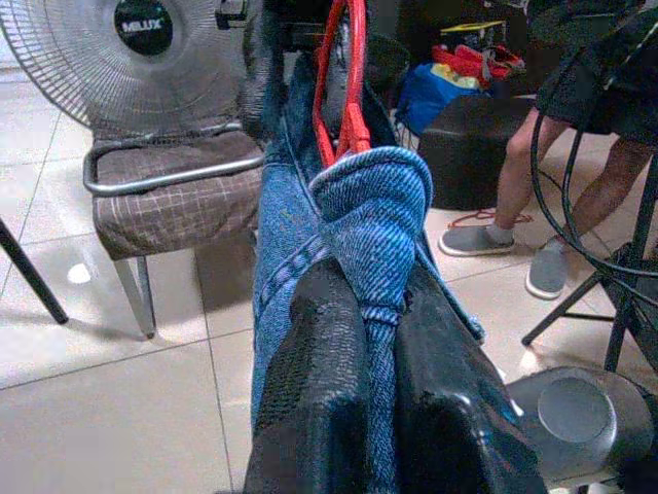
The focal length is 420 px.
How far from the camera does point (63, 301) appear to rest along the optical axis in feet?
3.741

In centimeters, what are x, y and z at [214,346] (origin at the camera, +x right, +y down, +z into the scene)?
(-30.0, 25.4, 106.0)

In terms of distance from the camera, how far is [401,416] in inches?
2.47

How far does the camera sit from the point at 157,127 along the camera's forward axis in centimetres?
92.5

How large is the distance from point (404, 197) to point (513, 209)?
1251 millimetres

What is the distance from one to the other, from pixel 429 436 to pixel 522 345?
1.217 meters

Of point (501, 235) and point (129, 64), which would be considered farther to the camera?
point (501, 235)

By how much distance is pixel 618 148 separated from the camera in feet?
3.541

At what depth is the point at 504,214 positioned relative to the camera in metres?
1.241

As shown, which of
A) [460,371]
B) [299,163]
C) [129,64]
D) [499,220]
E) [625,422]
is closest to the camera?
[460,371]

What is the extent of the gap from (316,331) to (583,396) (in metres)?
0.345

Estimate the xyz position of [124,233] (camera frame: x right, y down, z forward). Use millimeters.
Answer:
(-429, -28, 860)

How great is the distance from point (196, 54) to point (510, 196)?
0.886 m

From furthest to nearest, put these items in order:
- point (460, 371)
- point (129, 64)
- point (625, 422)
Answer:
1. point (129, 64)
2. point (625, 422)
3. point (460, 371)

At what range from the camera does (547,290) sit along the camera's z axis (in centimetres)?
125.6

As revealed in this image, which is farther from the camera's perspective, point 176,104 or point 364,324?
point 176,104

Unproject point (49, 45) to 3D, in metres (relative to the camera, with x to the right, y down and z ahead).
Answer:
(-0.500, -0.357, 0.734)

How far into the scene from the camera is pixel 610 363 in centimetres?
79.0

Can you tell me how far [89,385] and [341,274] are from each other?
110.1cm

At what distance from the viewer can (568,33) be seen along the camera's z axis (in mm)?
233

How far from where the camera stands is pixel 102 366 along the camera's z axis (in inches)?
39.36

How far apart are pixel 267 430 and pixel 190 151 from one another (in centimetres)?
103.2

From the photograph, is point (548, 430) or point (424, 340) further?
point (548, 430)
